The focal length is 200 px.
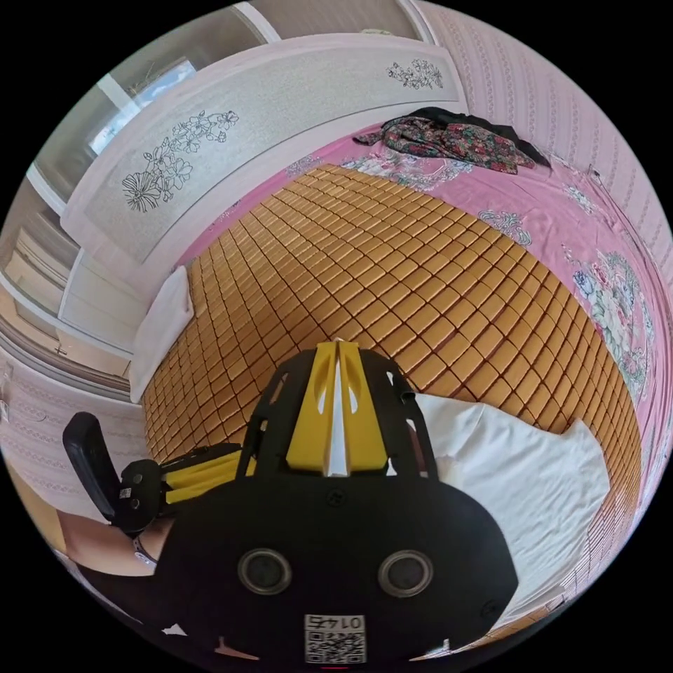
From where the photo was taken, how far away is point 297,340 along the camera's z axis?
0.242 meters

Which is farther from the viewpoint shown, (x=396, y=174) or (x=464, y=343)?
(x=396, y=174)

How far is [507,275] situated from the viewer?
0.628 feet

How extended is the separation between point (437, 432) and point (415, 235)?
268 mm

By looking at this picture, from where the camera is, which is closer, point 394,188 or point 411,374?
point 411,374

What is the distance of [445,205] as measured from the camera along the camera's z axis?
27.4 centimetres

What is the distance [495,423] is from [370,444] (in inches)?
6.37

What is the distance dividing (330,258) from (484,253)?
22.8cm

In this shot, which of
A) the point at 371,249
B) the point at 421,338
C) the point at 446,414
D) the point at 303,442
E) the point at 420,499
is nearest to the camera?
the point at 420,499

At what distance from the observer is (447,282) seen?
0.699 ft

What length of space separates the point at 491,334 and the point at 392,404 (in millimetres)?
178

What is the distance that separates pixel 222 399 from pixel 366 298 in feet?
0.778

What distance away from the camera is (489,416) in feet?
0.472

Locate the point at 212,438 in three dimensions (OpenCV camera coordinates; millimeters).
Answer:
(-172, 132, 221)

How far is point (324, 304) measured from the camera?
25.1 cm

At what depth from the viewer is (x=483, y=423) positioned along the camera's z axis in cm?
14.3

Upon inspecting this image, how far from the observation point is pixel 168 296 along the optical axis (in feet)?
1.243

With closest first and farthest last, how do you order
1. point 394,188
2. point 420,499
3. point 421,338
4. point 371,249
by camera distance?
point 420,499, point 421,338, point 371,249, point 394,188

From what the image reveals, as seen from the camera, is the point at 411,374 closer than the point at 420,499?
No

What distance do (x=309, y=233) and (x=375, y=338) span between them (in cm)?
24.7

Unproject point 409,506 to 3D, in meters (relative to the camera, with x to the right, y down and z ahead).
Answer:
(0.019, 0.044, 0.040)

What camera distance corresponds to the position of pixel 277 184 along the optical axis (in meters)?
0.503

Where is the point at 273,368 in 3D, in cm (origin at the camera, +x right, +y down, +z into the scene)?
(-8.2, 3.2, 24.2)
